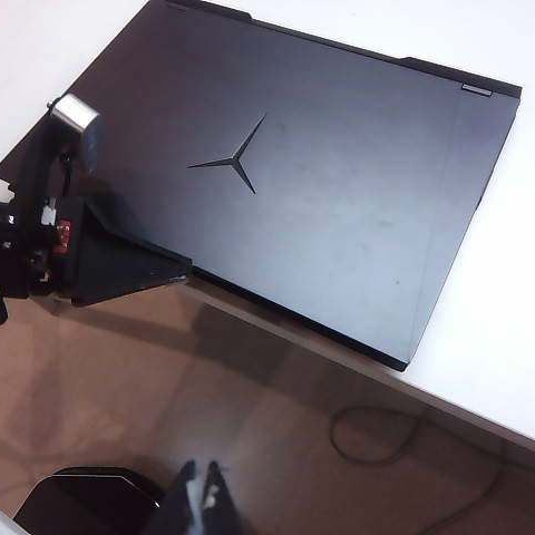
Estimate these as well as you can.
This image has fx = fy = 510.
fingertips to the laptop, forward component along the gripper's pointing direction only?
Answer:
About 32 centimeters
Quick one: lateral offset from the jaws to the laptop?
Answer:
Right by 6 centimeters
